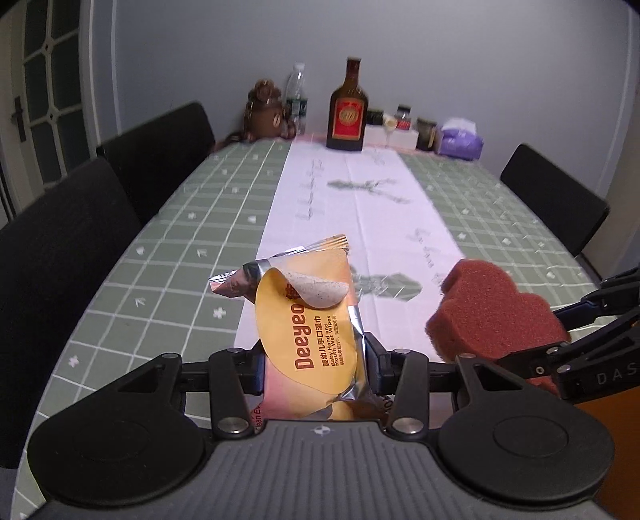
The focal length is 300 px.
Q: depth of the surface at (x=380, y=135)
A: The camera is 79.1 centimeters from the surface at (x=380, y=135).
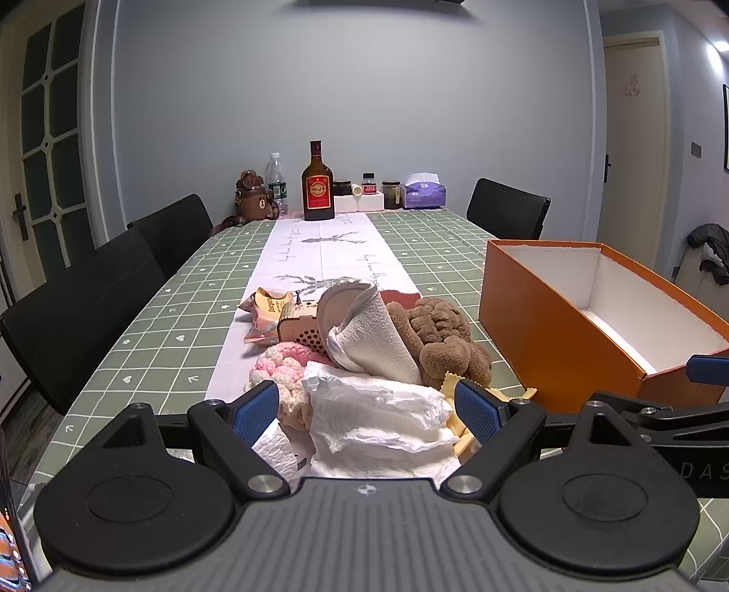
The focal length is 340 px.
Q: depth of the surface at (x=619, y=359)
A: The camera is 18.9 centimeters from the surface at (x=619, y=359).
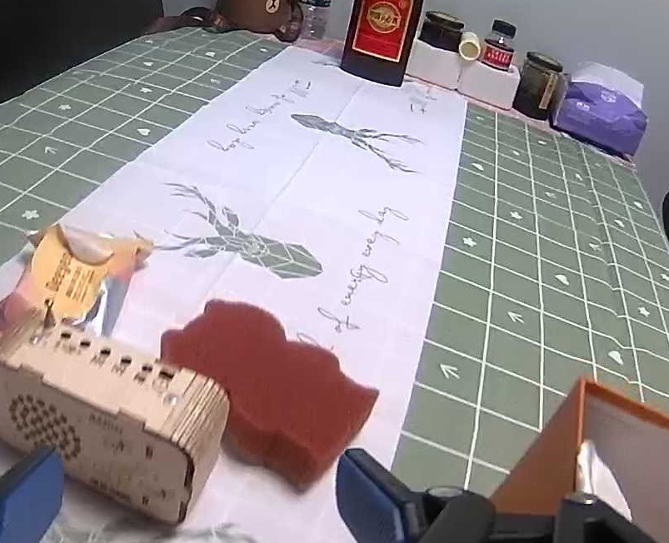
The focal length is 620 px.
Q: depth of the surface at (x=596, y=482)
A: The camera is 21.6 centimeters from the surface at (x=596, y=482).
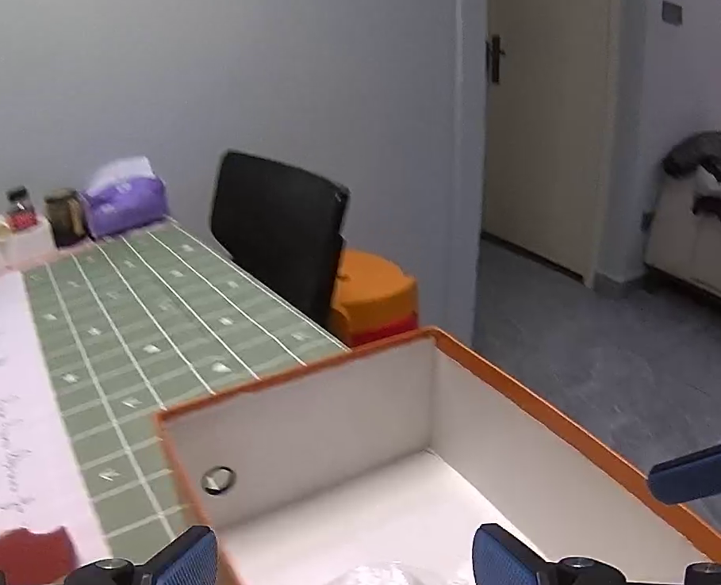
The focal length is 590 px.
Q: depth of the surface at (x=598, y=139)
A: The camera is 229.2 centimeters from the surface at (x=598, y=139).
